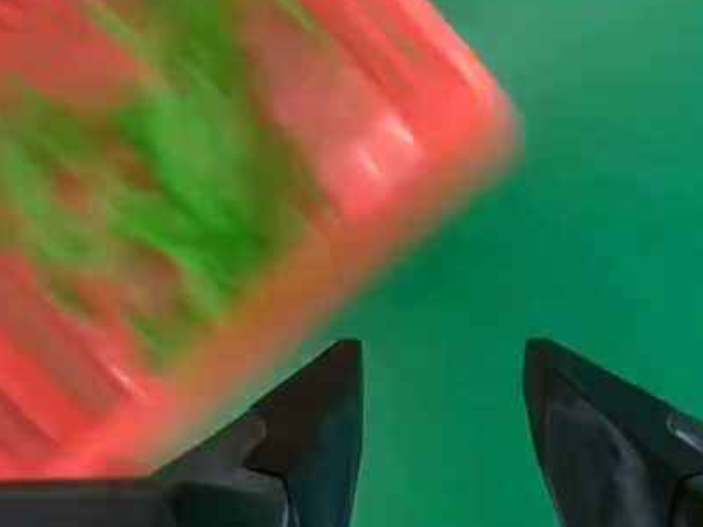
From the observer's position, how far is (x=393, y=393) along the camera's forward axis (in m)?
0.175

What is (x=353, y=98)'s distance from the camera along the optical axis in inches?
6.41

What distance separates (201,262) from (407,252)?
0.061m

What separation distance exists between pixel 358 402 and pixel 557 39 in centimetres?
12.0

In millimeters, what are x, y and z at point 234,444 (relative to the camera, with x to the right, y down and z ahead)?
(-13, 21, 67)

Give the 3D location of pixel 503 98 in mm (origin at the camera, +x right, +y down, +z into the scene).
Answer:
(43, -47, 158)

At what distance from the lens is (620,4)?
0.151 metres

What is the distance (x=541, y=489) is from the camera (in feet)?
0.563

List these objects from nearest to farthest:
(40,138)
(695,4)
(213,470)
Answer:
(213,470)
(695,4)
(40,138)

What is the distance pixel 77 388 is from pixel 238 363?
49mm

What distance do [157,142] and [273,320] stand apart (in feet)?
0.203

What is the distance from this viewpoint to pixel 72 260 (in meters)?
0.177

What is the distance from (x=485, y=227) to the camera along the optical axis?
16.4 centimetres

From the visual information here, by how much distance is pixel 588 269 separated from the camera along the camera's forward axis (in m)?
0.161

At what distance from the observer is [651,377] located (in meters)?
0.162

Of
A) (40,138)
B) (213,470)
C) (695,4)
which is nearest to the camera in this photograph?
(213,470)

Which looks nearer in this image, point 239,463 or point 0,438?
point 239,463

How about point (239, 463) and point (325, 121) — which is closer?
point (239, 463)

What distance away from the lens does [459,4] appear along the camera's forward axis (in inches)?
6.21

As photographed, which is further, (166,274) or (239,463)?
(166,274)

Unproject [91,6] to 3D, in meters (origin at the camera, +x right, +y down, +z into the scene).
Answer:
(-0.071, -0.071, 0.160)

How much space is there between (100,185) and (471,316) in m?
0.116

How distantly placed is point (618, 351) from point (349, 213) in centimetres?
9.0
